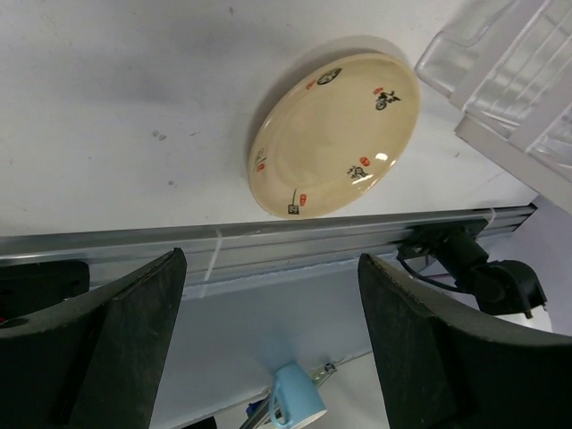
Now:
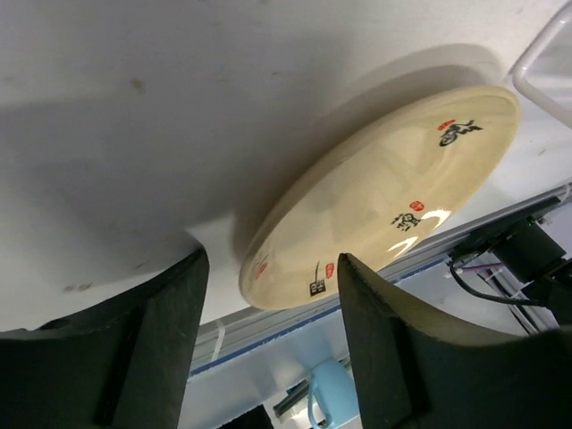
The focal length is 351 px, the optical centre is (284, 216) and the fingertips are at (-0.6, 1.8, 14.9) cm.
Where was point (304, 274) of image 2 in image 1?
[286, 194]
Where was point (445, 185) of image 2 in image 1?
[382, 146]
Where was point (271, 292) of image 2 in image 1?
[266, 195]
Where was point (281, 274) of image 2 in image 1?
[272, 184]
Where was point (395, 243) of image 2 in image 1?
[350, 191]
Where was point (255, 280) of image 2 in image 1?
[256, 173]
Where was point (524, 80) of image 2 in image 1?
[422, 73]
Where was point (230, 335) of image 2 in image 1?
[223, 253]
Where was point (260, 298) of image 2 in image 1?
[260, 196]
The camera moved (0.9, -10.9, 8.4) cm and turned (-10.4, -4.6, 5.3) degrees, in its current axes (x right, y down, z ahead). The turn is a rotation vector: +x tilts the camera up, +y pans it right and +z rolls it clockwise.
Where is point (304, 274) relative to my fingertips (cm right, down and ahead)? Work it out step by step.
Same point in image 1: (286, 194)
Lens distortion: small
Corrected for the turn = (286, 194) rotated by (10.4, 4.6, -5.3) degrees = (310, 127)
Shift in y = 127 − 274 = -147 px
Pixels from centre = 127 − 216 = -89 px
Depth = (focal length × move down − pixels from centre × move ahead) / shift = (351 × (-10.9) − (-89) × 8.4) / (-147) = (-3825.9 − (-747.6)) / (-147) = -3078.3 / (-147) = 20.9 cm
Right of the camera = (x − centre x) × depth / focal length = (304 − 284) × 20.9 / 351 = 1.2 cm
Down from the camera = (y − centre y) × depth / focal length = (274 − 216) × 20.9 / 351 = 3.5 cm
Offset = (right, down, depth) − fingertips = (1.2, 3.5, 20.9) − (-0.6, 1.8, 14.9) = (1.8, 1.7, 6.0) cm
Between the fingers? no
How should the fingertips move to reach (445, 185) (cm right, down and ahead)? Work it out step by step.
Same point in image 1: (382, 146)
Lens distortion: small
Corrected for the turn = (382, 146) rotated by (10.4, 4.6, -5.3) degrees = (409, 62)
Shift in y = 62 − 185 = -123 px
Pixels from centre = 62 − 216 = -154 px
Depth = (focal length × move down − pixels from centre × move ahead) / shift = (351 × (-10.9) − (-154) × 8.4) / (-123) = (-3825.9 − (-1293.6)) / (-123) = -2532.3 / (-123) = 20.6 cm
Right of the camera = (x − centre x) × depth / focal length = (445 − 284) × 20.6 / 351 = 9.4 cm
Down from the camera = (y − centre y) × depth / focal length = (185 − 216) × 20.6 / 351 = -1.8 cm
Offset = (right, down, depth) − fingertips = (9.4, -1.8, 20.6) − (-0.6, 1.8, 14.9) = (10.0, -3.6, 5.7) cm
Between the fingers? no
